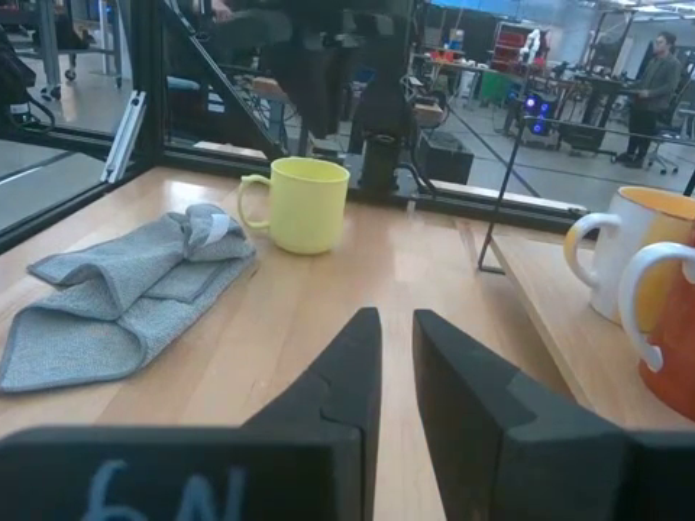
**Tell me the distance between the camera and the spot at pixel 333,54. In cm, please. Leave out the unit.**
39

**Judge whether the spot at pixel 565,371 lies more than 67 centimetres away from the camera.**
no

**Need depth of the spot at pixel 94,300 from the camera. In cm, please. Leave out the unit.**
36

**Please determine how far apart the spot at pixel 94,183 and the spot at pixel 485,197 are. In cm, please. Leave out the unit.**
57

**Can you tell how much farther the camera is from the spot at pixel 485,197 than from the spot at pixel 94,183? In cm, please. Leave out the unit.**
13

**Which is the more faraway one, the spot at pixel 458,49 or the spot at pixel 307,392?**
spot at pixel 458,49

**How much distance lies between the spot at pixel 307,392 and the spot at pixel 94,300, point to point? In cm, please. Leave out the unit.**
34

